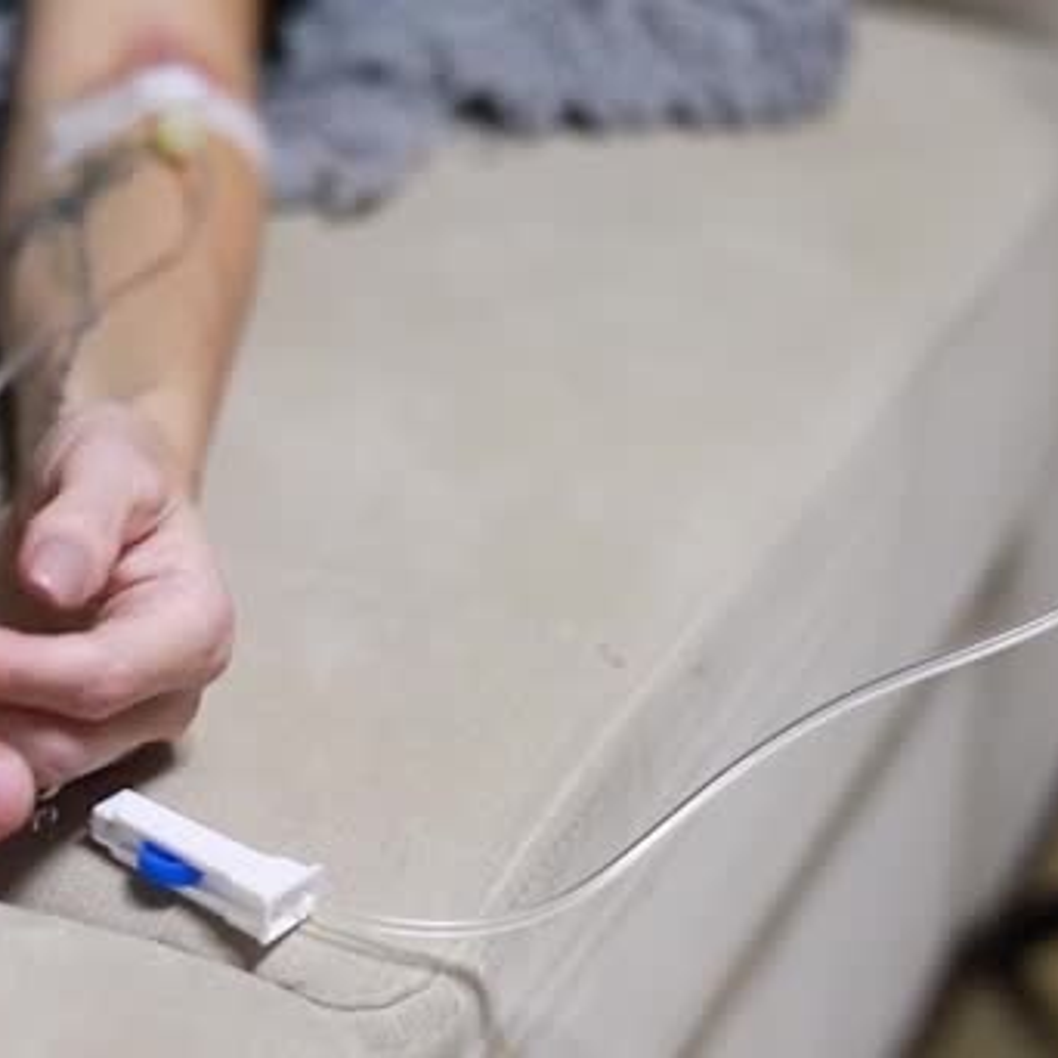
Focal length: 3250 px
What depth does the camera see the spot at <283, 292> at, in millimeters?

1092

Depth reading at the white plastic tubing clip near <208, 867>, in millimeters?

812

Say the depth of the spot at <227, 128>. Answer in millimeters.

1087

